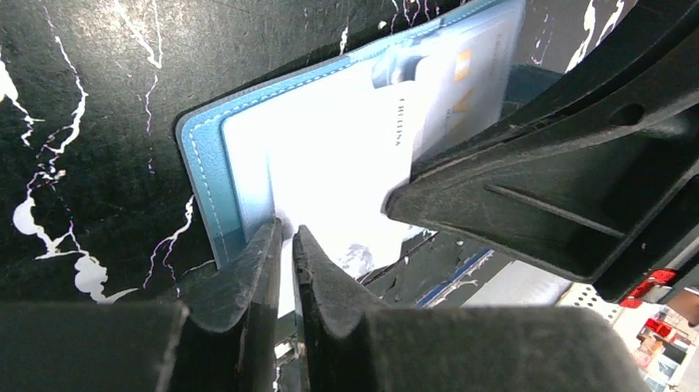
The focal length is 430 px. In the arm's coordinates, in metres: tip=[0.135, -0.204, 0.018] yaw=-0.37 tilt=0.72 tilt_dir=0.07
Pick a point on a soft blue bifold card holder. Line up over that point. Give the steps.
Soft blue bifold card holder: at (202, 123)
Spot straight below the gripper: (280, 226)
Gap right in the picture ≈ -0.022 m
Gap up in the picture ≈ 0.045 m
Picture right, in the arm's axes = (cos(yaw), sin(yaw)) = (cos(-0.37), sin(-0.37)) = (0.932, -0.362)
Picture up, in the arm's axes = (-sin(yaw), cos(yaw)) = (0.362, 0.932)
Move = gap right × picture right + gap up × picture up = -0.022 × (0.932, -0.362) + 0.045 × (0.362, 0.932) = (-0.004, 0.050) m
Target = tip + move = (0.135, -0.204) + (-0.004, 0.050) = (0.131, -0.154) m
Length of the move = √((-0.004)² + 0.050²) = 0.050 m
Lined up already (within 0.02 m)? 0.050 ≥ 0.02, so no
